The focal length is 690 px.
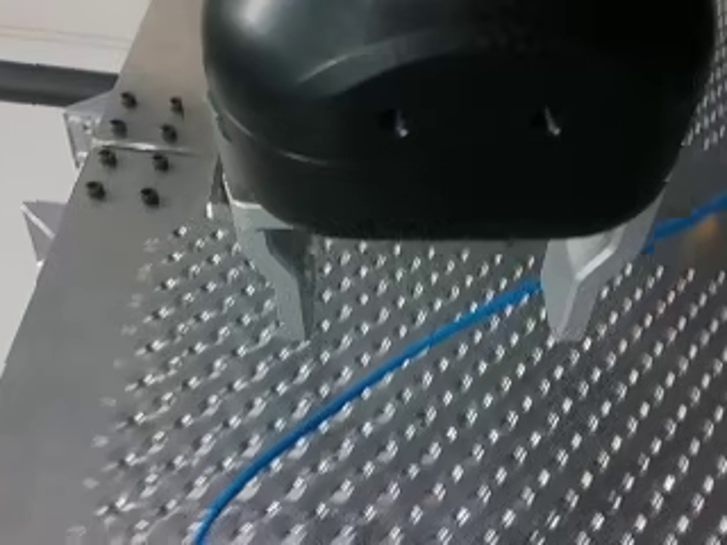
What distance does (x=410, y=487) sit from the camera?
0.30m

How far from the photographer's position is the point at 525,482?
12.04 inches

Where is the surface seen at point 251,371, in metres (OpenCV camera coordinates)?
(-0.053, 0.047, 0.328)

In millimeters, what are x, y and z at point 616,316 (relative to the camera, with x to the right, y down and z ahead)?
(141, 25, 382)

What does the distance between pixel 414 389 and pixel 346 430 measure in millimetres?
41

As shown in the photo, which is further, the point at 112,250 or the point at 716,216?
the point at 716,216

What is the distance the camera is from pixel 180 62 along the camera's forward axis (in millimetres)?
494

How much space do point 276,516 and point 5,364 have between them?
14.3 centimetres

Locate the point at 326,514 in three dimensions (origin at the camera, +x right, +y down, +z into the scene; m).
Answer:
(-0.016, 0.101, 0.285)

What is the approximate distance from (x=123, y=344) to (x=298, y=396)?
0.286 feet

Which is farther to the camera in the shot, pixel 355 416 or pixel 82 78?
pixel 82 78

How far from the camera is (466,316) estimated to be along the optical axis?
35.5 centimetres

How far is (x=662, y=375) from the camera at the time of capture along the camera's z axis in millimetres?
357

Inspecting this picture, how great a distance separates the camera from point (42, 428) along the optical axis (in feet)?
0.97

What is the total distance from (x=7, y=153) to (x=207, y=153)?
0.442ft

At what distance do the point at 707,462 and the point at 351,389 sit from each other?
0.17 meters

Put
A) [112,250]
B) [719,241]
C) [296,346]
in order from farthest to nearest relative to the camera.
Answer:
[719,241]
[112,250]
[296,346]

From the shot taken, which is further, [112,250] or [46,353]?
[112,250]

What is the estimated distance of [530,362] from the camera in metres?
0.35

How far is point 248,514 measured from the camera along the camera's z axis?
0.28 m

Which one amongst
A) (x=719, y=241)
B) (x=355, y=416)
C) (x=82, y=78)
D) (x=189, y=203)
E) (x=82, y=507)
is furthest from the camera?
(x=82, y=78)

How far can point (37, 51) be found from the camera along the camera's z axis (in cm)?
53.2

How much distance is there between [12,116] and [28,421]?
26.9cm
